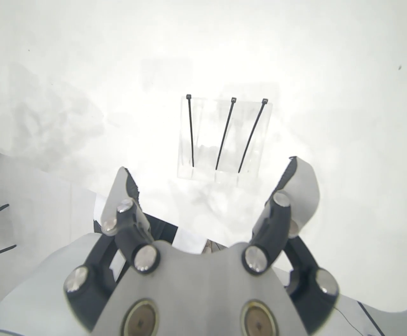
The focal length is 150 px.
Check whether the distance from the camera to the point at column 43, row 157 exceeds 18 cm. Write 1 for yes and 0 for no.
1
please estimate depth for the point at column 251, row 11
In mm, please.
I'd estimate 153 mm.
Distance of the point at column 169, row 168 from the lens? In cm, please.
It's 21 cm away.
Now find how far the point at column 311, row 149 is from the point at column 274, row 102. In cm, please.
My estimate is 7 cm.
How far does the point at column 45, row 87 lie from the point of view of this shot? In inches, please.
The depth is 9 in.
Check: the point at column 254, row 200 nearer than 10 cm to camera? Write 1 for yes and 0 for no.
0
